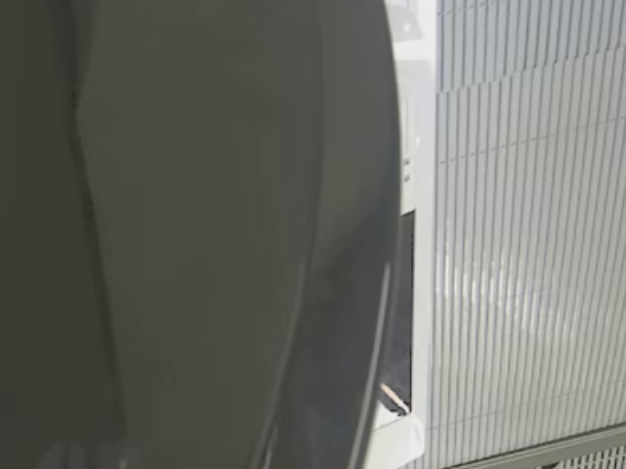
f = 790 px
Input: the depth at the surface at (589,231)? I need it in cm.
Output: 156.2 cm.
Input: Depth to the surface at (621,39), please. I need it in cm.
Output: 145.2 cm.
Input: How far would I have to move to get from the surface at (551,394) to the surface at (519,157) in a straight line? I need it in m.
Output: 0.502 m.
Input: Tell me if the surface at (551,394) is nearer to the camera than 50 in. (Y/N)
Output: N.
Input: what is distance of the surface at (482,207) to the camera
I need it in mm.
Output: 1481 mm.
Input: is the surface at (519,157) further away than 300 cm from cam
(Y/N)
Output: N.
